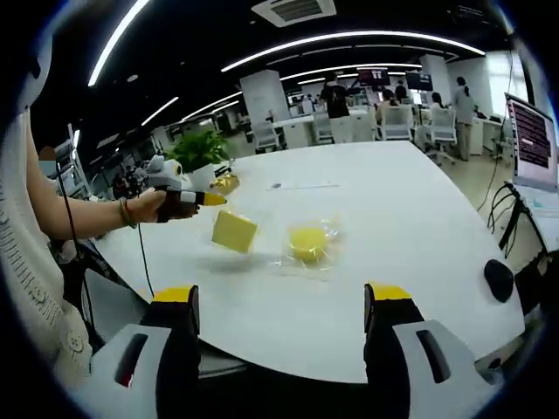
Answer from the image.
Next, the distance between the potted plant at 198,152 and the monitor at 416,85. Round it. approx 373 centimeters
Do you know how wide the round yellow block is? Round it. I'd estimate 7 centimeters.
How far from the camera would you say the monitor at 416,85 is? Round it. It's about 213 centimeters away.
